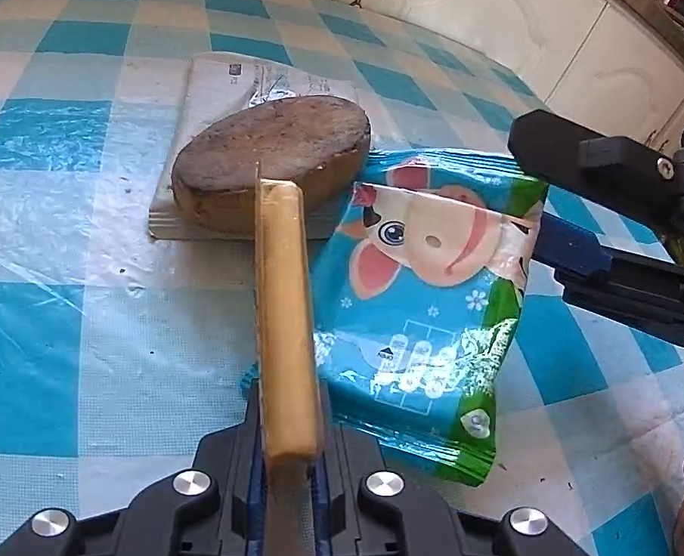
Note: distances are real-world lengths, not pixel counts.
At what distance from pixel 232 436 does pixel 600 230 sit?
31.9 cm

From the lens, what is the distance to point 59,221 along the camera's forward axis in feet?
0.459

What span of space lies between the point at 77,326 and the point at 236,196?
0.063 metres

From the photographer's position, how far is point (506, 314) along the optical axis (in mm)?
128

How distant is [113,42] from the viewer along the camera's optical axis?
234mm

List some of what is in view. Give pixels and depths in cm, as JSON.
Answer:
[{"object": "tan wrapped bar", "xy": [286, 313], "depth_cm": 7.6}, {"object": "brown round slab", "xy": [269, 161], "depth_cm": 14.8}, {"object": "white pouch", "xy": [251, 85], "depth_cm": 21.8}, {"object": "blue cartoon packet", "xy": [425, 304], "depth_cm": 13.6}]

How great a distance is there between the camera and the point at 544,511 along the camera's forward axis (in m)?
0.139

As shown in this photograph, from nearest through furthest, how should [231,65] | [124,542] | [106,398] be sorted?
[124,542]
[106,398]
[231,65]

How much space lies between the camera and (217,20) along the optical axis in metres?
0.302

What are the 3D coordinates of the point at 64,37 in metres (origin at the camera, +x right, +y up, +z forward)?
(-0.168, 0.152, 0.222)

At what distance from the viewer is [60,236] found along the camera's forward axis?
5.38 inches

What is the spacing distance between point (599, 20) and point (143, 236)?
718mm

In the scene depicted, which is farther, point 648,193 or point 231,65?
point 231,65

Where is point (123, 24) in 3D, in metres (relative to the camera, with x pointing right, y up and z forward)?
(-0.143, 0.173, 0.254)

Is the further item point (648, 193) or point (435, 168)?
point (435, 168)

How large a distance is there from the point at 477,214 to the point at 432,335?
1.76 inches

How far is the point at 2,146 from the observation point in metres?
0.150

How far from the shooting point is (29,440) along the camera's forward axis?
0.094 m
